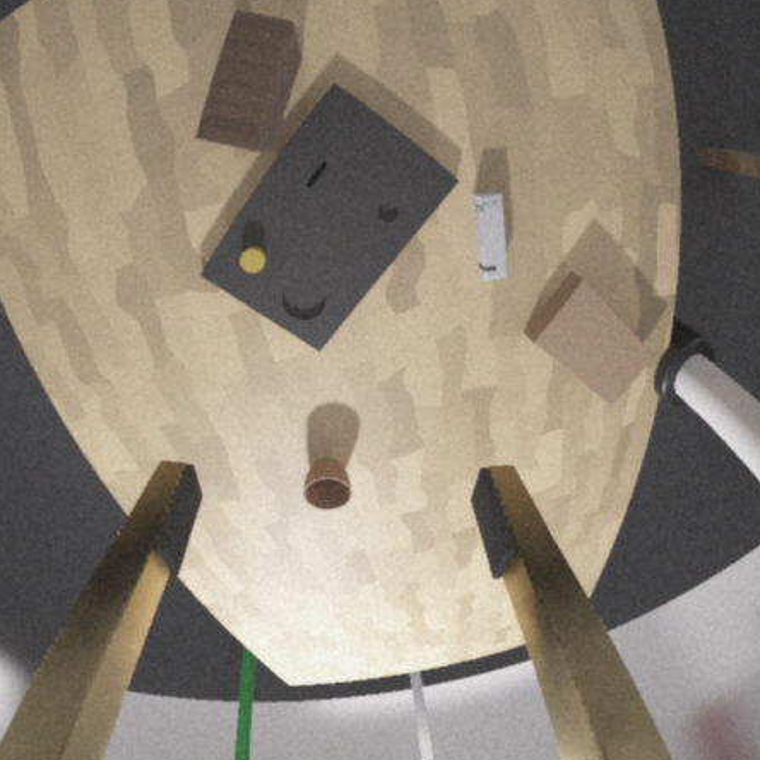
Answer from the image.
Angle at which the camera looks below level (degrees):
58 degrees
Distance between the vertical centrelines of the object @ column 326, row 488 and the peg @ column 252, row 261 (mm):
222 mm
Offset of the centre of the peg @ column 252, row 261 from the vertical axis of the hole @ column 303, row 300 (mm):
49 mm
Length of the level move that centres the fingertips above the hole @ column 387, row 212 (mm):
47 mm
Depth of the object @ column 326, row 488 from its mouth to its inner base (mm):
27 mm
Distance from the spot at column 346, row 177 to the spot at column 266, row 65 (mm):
114 mm
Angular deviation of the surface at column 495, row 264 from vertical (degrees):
90 degrees
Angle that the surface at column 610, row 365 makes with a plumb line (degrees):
90 degrees
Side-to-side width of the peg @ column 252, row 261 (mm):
17 mm
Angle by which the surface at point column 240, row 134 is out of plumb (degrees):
90 degrees
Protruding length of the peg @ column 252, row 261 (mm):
9 mm
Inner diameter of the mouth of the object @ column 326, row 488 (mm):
43 mm
